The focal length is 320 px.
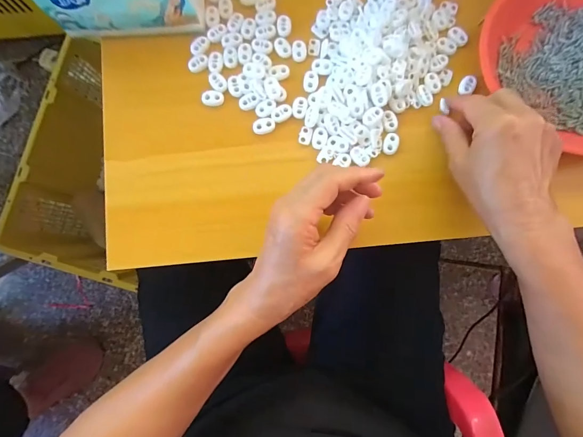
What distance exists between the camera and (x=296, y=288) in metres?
0.239

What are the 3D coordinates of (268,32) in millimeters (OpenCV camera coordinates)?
(-24, -197, 336)

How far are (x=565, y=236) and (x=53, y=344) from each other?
3.458 ft

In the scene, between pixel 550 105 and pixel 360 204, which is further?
pixel 550 105

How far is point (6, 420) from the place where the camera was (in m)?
0.605

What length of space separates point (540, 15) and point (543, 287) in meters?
0.292

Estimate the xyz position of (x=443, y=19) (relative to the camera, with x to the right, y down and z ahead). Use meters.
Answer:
(0.161, -0.210, 0.336)

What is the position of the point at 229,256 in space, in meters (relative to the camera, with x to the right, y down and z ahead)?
(-0.063, 0.039, 0.328)

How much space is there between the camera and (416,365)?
36.3 cm

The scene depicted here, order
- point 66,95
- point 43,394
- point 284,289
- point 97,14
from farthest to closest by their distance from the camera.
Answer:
point 43,394 → point 66,95 → point 97,14 → point 284,289

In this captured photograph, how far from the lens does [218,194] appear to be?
1.069 feet

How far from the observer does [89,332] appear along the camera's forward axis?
817 mm

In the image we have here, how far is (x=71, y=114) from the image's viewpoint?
67.8cm

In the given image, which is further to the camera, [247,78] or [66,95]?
[66,95]

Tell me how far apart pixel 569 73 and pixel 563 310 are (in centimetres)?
24.4

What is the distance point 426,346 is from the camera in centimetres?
37.4

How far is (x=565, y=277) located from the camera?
245 millimetres

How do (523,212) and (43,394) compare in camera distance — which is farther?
(43,394)

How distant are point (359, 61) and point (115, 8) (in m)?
0.239

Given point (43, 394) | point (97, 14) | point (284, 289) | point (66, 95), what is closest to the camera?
point (284, 289)

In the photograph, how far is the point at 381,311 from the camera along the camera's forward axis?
1.231 ft

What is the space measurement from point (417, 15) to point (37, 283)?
3.347 feet

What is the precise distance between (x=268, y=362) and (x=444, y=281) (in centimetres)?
57.1
